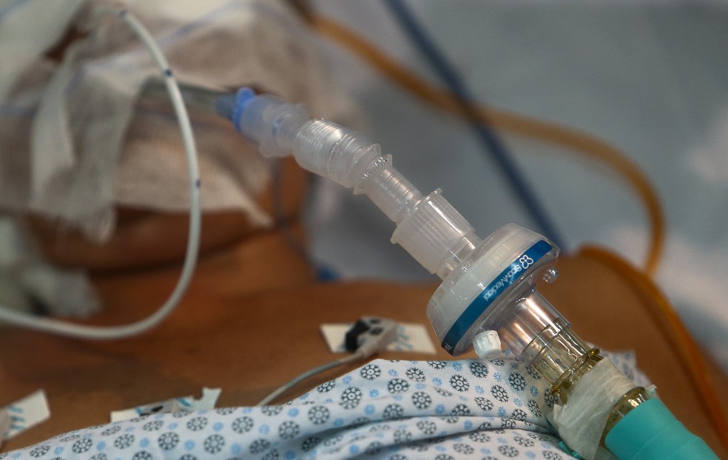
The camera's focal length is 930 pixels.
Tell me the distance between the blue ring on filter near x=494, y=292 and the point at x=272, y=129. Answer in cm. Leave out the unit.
14.5
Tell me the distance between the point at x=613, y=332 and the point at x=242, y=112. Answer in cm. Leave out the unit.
24.5
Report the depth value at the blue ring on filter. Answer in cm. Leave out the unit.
37.8
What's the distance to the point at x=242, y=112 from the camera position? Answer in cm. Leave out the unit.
47.6
